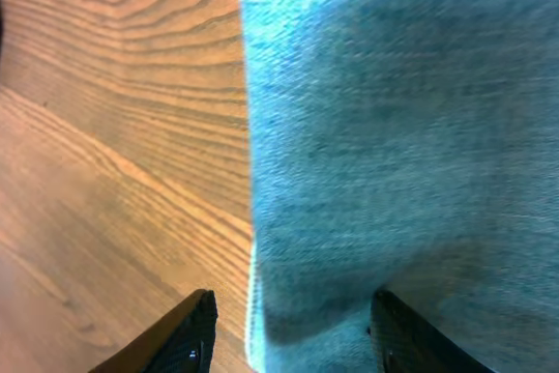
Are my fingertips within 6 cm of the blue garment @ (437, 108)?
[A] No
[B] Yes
[A] No
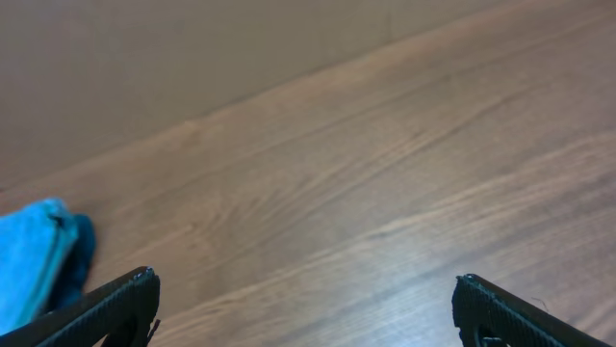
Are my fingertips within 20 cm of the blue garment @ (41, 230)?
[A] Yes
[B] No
[B] No
